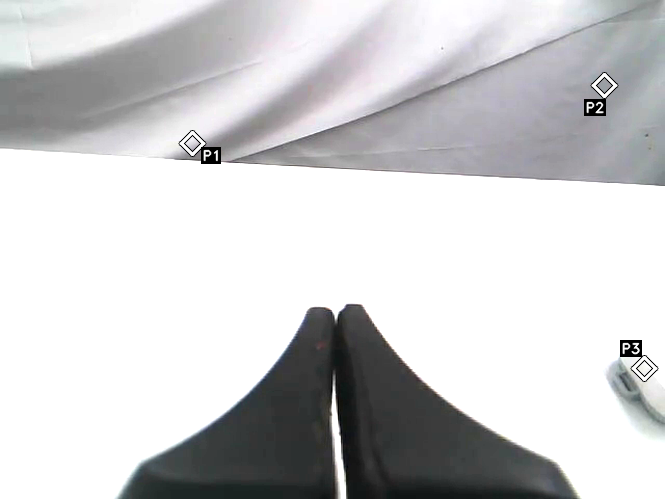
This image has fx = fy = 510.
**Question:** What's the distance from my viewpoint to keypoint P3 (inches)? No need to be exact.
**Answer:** ~13 in

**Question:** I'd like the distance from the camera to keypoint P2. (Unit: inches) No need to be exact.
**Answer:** ~41 in

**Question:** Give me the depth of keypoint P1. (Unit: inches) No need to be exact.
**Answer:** ~44 in

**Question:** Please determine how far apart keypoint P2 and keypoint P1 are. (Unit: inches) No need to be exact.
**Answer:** ~34 in

